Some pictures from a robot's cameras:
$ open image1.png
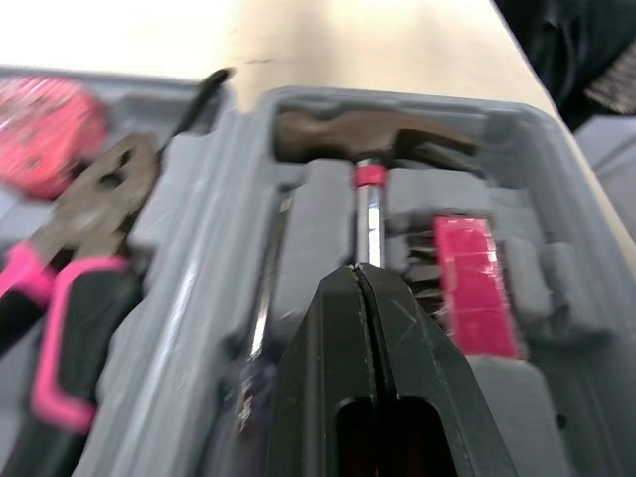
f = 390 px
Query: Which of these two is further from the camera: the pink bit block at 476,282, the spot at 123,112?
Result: the spot at 123,112
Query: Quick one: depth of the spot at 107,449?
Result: approximately 3.1 in
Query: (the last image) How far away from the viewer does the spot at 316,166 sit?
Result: approximately 5.5 in
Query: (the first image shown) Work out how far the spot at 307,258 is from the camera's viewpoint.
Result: approximately 4.5 in
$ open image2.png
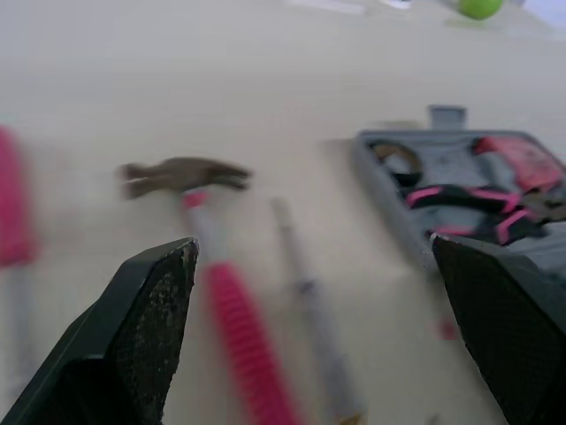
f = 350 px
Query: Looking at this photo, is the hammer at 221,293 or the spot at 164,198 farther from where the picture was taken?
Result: the spot at 164,198
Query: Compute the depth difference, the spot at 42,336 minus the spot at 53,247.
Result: approximately -0.9 in
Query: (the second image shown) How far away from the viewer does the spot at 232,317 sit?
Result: approximately 5.8 in
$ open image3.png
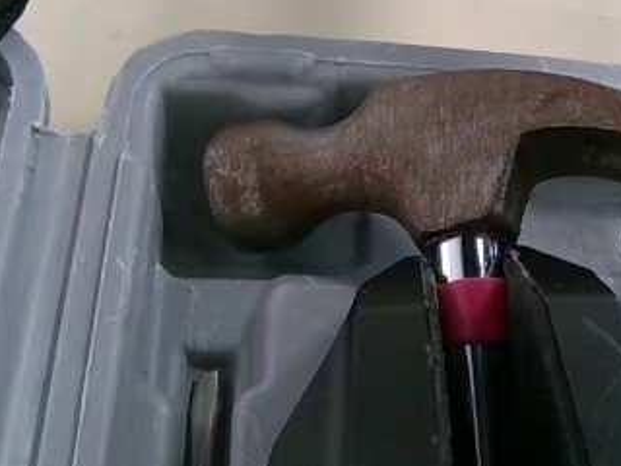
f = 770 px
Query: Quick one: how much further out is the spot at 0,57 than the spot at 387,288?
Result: approximately 0.9 in
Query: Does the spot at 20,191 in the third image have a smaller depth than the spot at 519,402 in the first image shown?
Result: no
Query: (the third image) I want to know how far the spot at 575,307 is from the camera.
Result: approximately 3.0 in
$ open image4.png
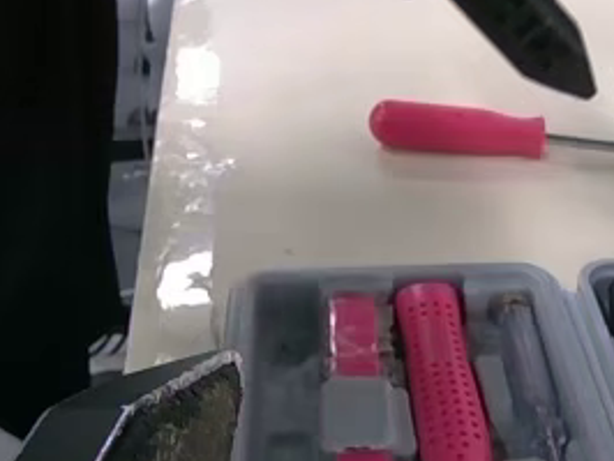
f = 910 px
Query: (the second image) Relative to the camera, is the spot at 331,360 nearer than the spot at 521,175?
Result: yes
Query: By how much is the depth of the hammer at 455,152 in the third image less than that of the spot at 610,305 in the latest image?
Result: 8.6 in
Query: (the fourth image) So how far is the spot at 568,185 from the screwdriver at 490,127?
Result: approximately 1.9 in
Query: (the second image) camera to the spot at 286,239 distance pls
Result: approximately 7.3 in
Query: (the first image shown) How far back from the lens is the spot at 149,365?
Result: approximately 3.5 in
